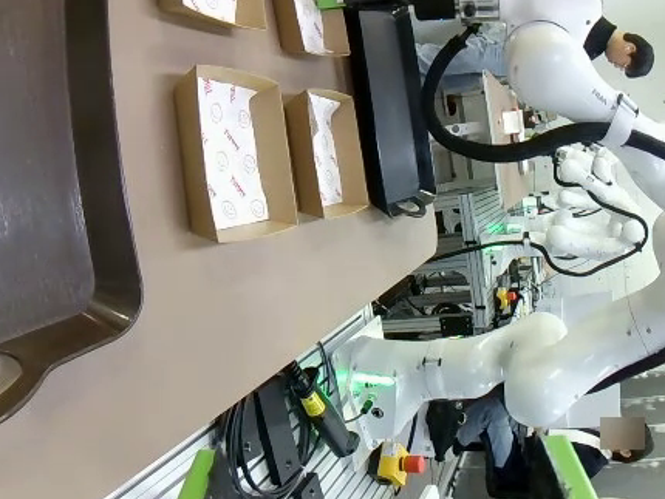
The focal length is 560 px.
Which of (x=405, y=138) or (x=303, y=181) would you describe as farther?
(x=405, y=138)

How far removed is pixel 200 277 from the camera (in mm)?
454

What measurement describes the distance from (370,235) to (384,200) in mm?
54

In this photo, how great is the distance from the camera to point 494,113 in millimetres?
2324

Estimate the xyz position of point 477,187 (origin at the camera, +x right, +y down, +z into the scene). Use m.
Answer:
(0.702, -0.307, 2.663)

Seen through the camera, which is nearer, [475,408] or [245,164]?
[245,164]

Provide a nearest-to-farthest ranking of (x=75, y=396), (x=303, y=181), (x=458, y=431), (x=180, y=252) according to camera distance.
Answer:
(x=75, y=396) → (x=180, y=252) → (x=303, y=181) → (x=458, y=431)

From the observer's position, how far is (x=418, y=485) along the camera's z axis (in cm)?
121.6

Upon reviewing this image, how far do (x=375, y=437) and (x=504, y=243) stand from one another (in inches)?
68.14

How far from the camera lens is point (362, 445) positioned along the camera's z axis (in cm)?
100.0

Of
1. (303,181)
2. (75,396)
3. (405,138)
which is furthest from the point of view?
(405,138)

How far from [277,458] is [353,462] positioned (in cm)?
27.5

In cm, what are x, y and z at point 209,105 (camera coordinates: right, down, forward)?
(-11.0, -12.7, 47.8)

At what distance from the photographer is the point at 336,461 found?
931mm

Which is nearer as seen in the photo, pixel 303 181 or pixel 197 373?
pixel 197 373

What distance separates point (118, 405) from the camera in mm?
354

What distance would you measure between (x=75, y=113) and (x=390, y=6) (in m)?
0.458

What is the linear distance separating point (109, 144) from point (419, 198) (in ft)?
2.317

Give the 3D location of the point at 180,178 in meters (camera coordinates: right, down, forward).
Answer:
(-0.124, -0.058, 0.441)

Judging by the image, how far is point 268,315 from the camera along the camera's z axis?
1.761 feet

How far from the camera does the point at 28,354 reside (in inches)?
11.13

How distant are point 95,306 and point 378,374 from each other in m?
0.710

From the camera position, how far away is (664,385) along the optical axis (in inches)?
188.15
